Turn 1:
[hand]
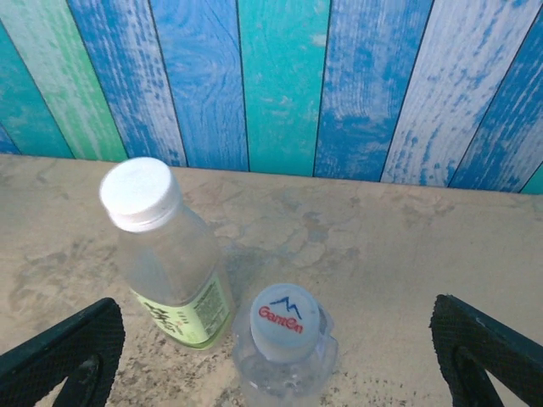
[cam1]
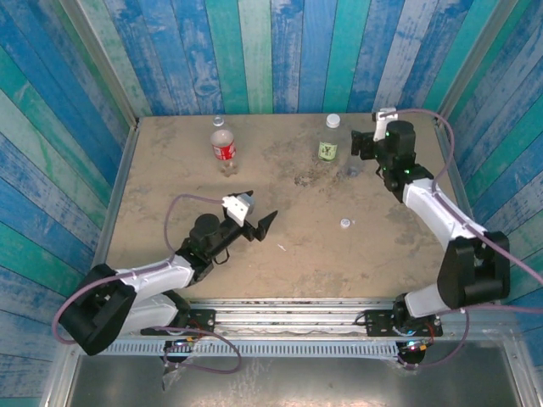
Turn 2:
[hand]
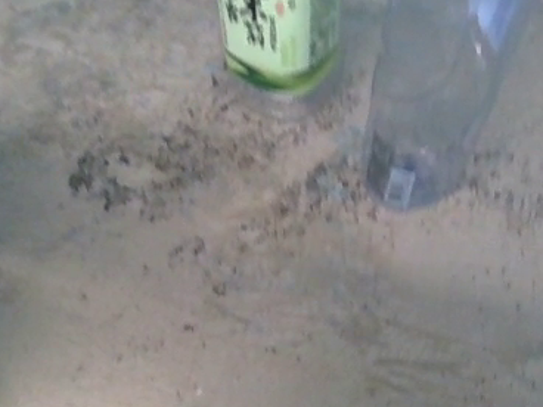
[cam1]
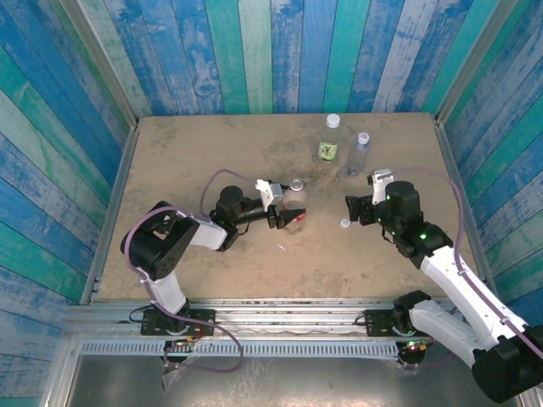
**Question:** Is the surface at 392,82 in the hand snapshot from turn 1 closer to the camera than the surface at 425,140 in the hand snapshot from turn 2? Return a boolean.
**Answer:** false

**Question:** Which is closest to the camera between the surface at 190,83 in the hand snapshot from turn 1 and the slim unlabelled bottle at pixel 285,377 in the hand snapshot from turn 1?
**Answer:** the slim unlabelled bottle at pixel 285,377 in the hand snapshot from turn 1

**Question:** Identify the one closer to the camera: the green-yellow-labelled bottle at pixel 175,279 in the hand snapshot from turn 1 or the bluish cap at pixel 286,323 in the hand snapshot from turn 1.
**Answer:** the bluish cap

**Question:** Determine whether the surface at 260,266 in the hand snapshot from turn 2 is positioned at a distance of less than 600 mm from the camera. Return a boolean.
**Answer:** true

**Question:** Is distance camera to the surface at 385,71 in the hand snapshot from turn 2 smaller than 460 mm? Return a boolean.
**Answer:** true

